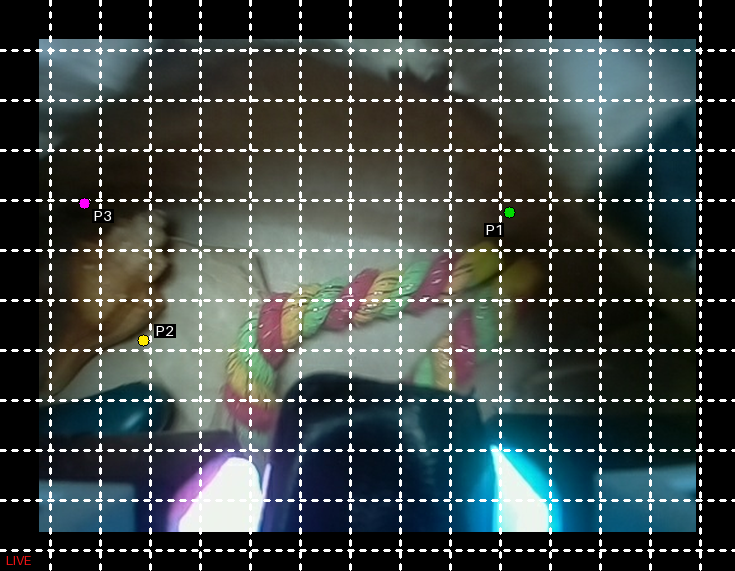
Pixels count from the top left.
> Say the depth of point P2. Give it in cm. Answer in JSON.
{"answer_cm": 15.0}
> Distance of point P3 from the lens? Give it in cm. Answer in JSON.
{"answer_cm": 14.7}
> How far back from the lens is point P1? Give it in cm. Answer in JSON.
{"answer_cm": 14.4}
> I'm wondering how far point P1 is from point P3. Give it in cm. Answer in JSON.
{"answer_cm": 15.3}
